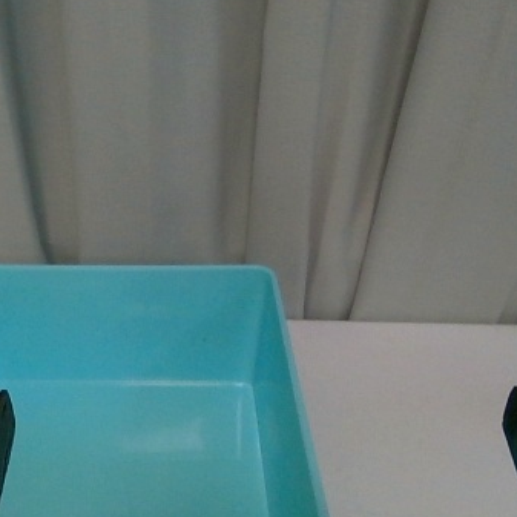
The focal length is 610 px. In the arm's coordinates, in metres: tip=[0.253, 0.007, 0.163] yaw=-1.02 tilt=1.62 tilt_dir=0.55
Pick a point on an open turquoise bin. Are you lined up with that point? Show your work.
Open turquoise bin: pixel (307, 487)
Spot straight below the gripper: below the picture
Offset right in the picture ≈ 0.044 m
Offset up in the picture ≈ 0.109 m
Picture right, in the arm's axes = (cos(yaw), sin(yaw)) = (cos(-1.02), sin(-1.02)) = (0.523, -0.852)
Picture up, in the arm's axes = (-sin(yaw), cos(yaw)) = (0.852, 0.523)
Move = offset right × picture right + offset up × picture up = 0.044 × (0.523, -0.852) + 0.109 × (0.852, 0.523) = (0.116, 0.020) m
New position = tip + move = (0.253, 0.007) + (0.116, 0.020) = (0.369, 0.027) m
Distance to move = √(0.116² + 0.020²) = 0.118 m
Lined up (within 0.02 m)? 0.118 ≥ 0.02, so no
